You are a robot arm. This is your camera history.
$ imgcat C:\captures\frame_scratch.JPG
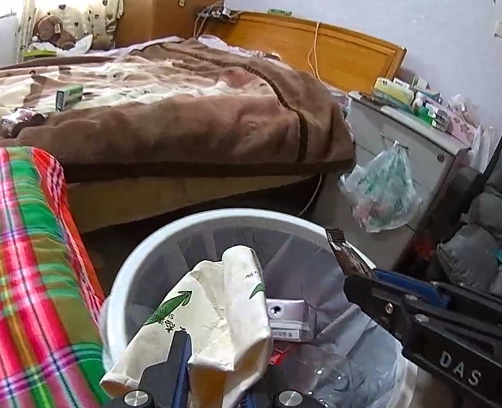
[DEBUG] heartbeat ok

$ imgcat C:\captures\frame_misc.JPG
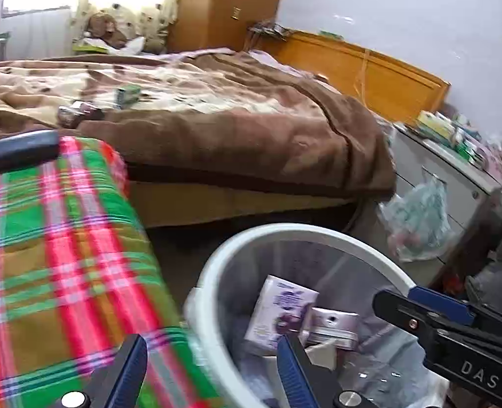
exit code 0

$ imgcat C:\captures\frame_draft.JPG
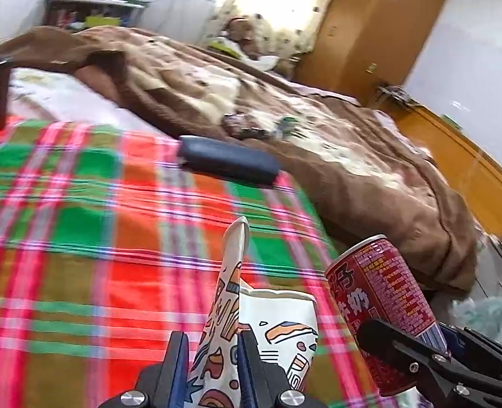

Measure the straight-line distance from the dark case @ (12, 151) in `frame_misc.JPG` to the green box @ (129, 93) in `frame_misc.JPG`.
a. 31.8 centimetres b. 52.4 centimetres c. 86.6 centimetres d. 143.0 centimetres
b. 52.4 centimetres
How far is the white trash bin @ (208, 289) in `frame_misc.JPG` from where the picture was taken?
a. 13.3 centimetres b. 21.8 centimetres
b. 21.8 centimetres
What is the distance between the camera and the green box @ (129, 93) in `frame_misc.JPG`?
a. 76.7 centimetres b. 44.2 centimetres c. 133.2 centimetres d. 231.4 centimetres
a. 76.7 centimetres
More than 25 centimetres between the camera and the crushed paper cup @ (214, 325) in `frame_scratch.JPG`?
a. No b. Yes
a. No
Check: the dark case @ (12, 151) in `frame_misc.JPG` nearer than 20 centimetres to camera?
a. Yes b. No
b. No
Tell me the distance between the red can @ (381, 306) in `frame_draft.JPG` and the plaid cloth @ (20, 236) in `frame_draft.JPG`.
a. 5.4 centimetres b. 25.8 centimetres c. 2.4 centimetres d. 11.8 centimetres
b. 25.8 centimetres
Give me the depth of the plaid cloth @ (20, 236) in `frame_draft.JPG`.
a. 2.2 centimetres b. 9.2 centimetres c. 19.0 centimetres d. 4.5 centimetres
c. 19.0 centimetres
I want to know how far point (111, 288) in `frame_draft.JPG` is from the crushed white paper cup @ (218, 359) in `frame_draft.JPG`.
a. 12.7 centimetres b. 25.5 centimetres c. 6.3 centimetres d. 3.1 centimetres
a. 12.7 centimetres
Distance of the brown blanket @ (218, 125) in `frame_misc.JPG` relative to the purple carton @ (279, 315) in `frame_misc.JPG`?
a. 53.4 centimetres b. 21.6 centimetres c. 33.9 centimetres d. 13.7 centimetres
a. 53.4 centimetres
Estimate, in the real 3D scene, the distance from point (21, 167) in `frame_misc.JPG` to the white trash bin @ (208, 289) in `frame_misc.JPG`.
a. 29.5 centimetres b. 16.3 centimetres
a. 29.5 centimetres
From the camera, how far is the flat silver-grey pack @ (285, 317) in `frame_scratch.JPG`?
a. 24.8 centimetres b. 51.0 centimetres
a. 24.8 centimetres
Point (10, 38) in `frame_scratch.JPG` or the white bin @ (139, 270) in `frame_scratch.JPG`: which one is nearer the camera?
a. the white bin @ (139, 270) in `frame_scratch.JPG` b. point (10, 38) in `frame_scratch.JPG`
a. the white bin @ (139, 270) in `frame_scratch.JPG`
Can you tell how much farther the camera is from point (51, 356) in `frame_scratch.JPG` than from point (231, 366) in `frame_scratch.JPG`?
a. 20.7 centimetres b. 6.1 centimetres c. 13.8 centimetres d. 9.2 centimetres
b. 6.1 centimetres
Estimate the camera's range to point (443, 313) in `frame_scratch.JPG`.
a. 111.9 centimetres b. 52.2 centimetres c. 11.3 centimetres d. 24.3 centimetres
c. 11.3 centimetres
